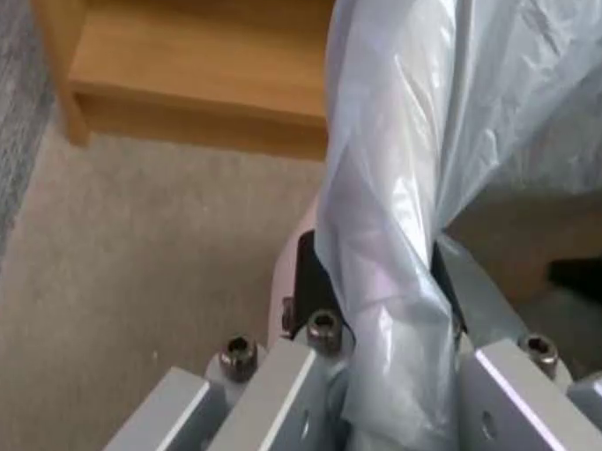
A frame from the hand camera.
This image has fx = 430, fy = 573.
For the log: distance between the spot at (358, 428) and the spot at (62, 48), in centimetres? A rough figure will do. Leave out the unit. 38
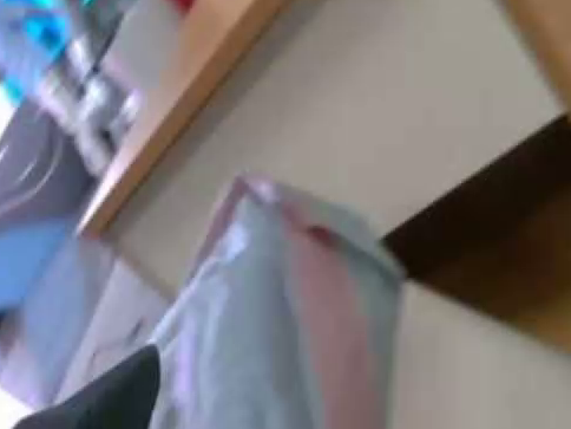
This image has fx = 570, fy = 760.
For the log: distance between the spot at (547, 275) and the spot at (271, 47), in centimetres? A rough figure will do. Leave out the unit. 36
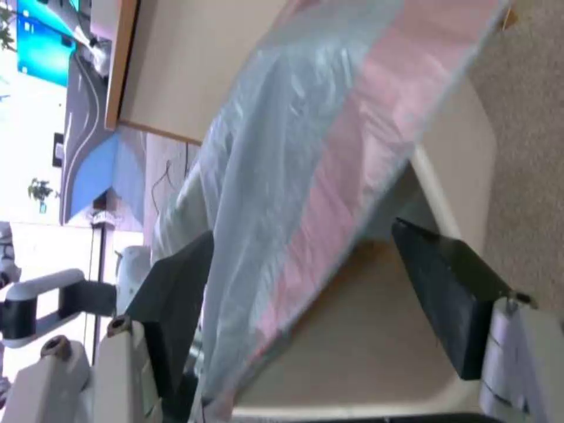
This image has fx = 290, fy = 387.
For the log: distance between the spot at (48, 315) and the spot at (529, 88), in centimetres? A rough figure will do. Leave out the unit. 240
